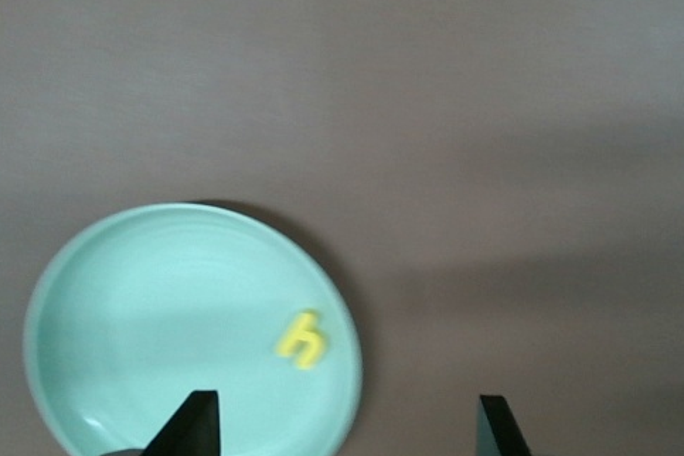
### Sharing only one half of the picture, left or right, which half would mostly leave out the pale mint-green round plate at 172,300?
right

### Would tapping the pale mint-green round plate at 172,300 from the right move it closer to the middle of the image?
no

